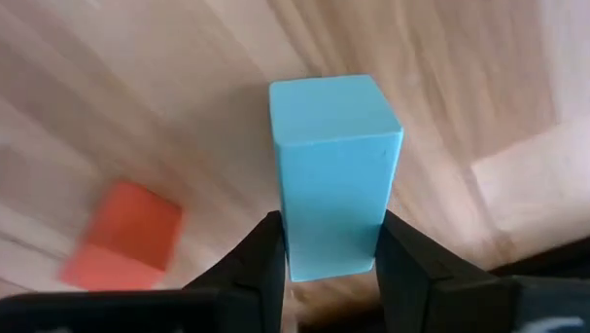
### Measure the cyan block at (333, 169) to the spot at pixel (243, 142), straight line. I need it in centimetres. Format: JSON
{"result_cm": 5.0}

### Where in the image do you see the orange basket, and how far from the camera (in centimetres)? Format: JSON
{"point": null, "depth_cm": null}

